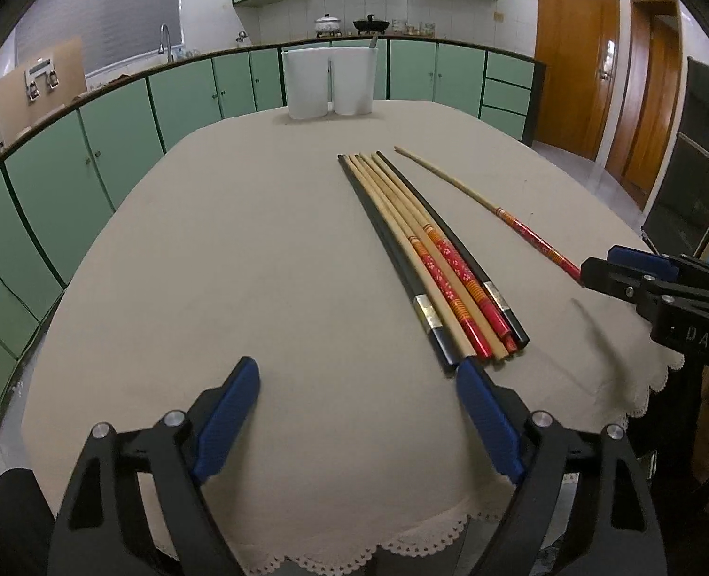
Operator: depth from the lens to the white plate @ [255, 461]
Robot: I don't see any white plate in this image.
